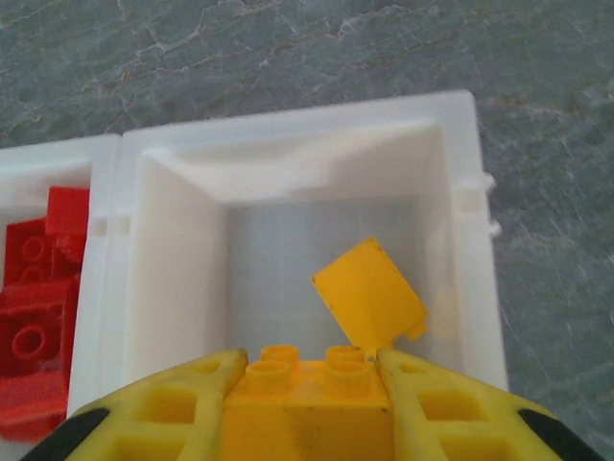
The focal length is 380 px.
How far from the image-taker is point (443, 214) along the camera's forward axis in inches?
4.47

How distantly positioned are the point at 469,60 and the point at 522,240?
0.325 ft

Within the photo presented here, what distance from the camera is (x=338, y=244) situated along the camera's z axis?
0.614 ft

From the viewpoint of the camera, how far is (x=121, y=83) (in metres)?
0.242

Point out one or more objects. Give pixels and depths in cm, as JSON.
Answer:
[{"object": "yellow blocky plastic brick", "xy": [309, 403], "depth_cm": 6.3}]

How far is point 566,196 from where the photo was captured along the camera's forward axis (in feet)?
0.572

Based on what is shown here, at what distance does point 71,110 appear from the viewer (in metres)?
0.246

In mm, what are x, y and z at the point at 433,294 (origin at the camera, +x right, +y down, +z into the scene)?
(51, 28, 157)

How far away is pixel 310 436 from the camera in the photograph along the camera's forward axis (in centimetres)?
6.3

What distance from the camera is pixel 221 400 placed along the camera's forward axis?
0.218ft

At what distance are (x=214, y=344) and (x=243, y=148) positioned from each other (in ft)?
0.323

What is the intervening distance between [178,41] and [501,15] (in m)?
0.192

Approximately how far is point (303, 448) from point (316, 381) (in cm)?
1.2

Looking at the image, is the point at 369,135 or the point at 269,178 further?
the point at 269,178

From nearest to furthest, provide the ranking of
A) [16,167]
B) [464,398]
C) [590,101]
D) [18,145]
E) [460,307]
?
1. [464,398]
2. [460,307]
3. [16,167]
4. [590,101]
5. [18,145]

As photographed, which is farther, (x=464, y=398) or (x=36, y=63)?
(x=36, y=63)

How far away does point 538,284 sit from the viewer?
0.555 ft

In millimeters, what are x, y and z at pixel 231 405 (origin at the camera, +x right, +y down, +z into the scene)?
(-14, 31, 64)
